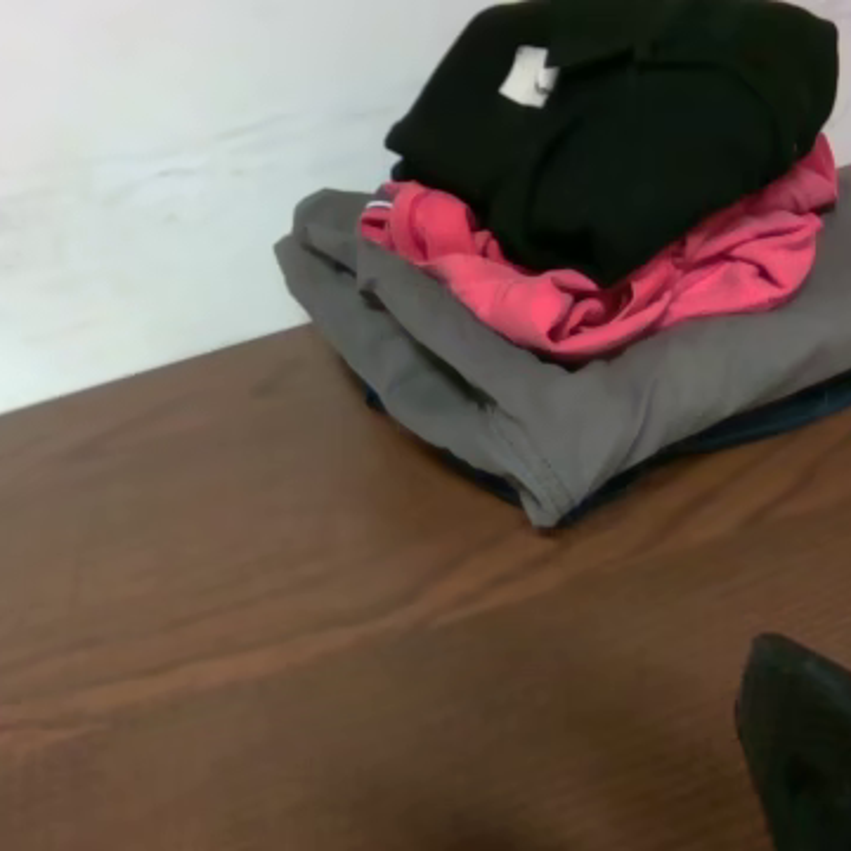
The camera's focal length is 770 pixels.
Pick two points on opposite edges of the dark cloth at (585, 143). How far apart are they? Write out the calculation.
Actual span ≈ 20.7 cm
Endpoints: (386, 143), (811, 143)
Span in the image = 811 - 386 = 425 px
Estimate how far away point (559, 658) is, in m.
0.297
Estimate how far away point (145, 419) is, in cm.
55.2
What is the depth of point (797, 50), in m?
0.327
